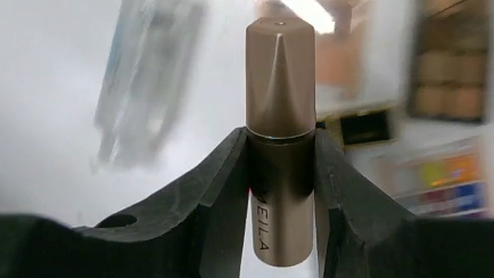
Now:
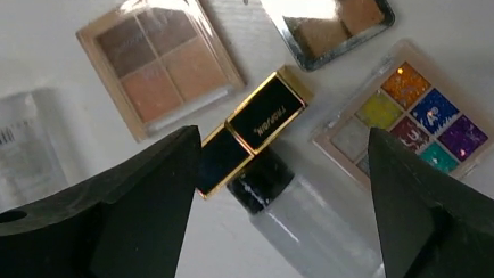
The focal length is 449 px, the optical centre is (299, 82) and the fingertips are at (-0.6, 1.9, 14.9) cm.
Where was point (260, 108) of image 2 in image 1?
[360, 123]
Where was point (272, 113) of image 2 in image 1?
[365, 131]
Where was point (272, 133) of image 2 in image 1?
[354, 144]
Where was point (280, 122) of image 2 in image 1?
[365, 140]
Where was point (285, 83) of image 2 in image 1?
[387, 117]
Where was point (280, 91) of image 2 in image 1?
[384, 121]
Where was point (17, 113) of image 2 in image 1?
[175, 8]
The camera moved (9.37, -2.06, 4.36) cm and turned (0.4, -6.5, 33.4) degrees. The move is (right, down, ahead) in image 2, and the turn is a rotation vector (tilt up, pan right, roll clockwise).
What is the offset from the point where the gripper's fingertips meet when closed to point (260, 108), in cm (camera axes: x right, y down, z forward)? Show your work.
Same point in image 1: (360, 123)
Lens distortion: small
With the camera's turn undone = (360, 123) rotated by (-0.4, 6.5, -33.4) degrees = (424, 71)
Disparity in x = 424 - 260 = 164 px
Pixels from centre = 424 - 299 = 125 px
Depth = (focal length · move right - pixels from centre · move ahead) / disparity = (449 · 9.37 - 125 · 4.36) / 164 = (4207.13 - 545) / 164 = 3662.13 / 164 = 22.3 cm
Right of the camera = (x - centre x) · depth / focal length = (260 - 299) · 22.3 / 449 = -1.9 cm
Down from the camera = (y - centre y) · depth / focal length = (108 - 82) · 22.3 / 449 = 1.3 cm
Offset = (right, down, depth) - fingertips = (-1.9, 1.3, 22.3) - (-0.6, 1.9, 14.9) = (-1.3, -0.6, 7.4) cm
Between the fingers? no
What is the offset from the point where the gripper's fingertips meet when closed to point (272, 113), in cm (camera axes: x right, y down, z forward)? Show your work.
Same point in image 1: (365, 131)
Lens distortion: small
With the camera's turn undone = (365, 131) rotated by (-0.4, 6.5, -33.4) degrees = (433, 75)
Disparity in x = 433 - 272 = 161 px
Pixels from centre = 433 - 299 = 134 px
Depth = (focal length · move right - pixels from centre · move ahead) / disparity = (449 · 9.37 - 134 · 4.36) / 161 = (4207.13 - 584.24) / 161 = 3622.89 / 161 = 22.5 cm
Right of the camera = (x - centre x) · depth / focal length = (272 - 299) · 22.5 / 449 = -1.4 cm
Down from the camera = (y - centre y) · depth / focal length = (113 - 82) · 22.5 / 449 = 1.6 cm
Offset = (right, down, depth) - fingertips = (-1.4, 1.6, 22.5) - (-0.6, 1.9, 14.9) = (-0.8, -0.3, 7.6) cm
Between the fingers? no
